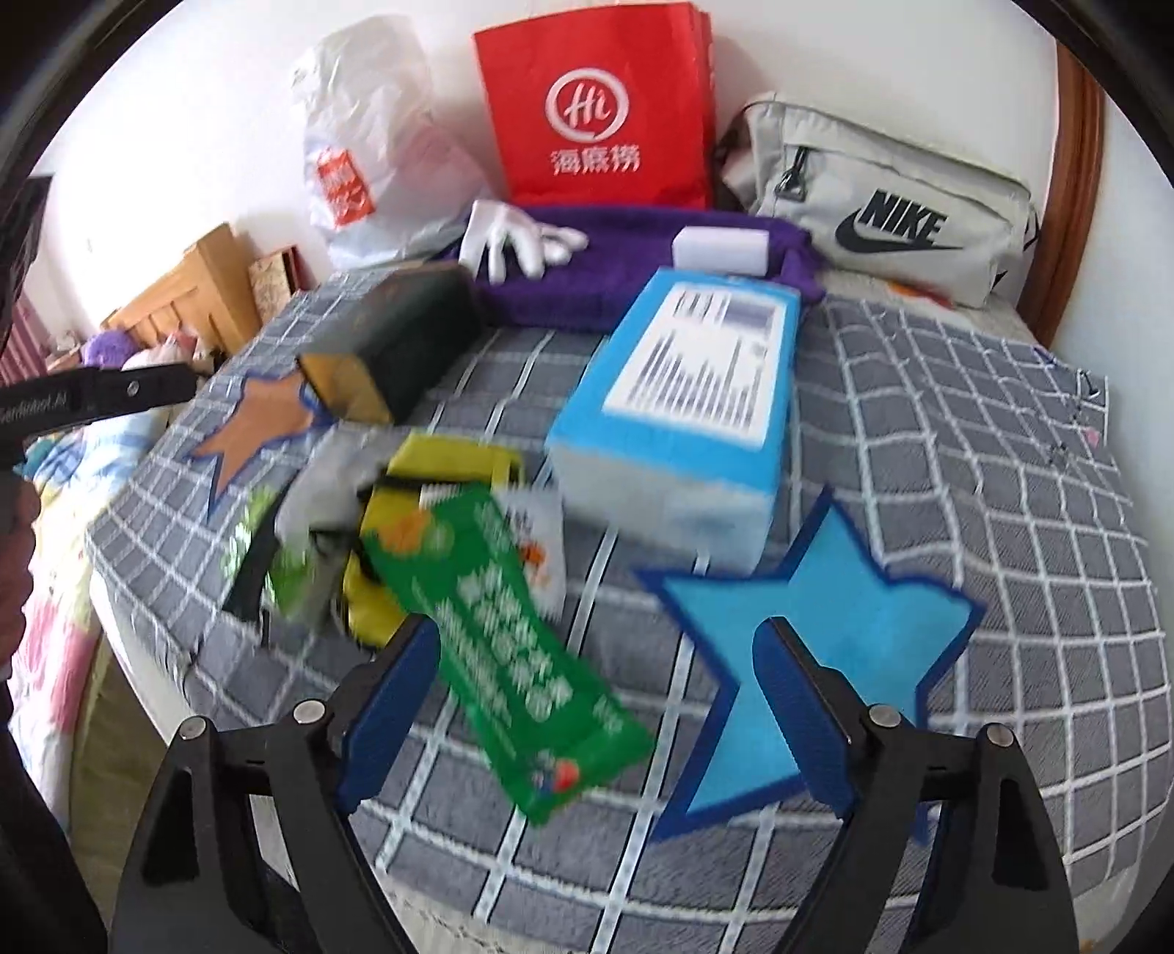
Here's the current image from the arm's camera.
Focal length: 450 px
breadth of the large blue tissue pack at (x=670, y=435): 8.6 centimetres.
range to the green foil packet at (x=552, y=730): 14.7 centimetres.
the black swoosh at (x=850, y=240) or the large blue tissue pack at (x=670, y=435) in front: The large blue tissue pack.
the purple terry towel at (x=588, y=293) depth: 28.1 centimetres.
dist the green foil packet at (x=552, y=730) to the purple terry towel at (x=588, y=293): 25.9 centimetres.
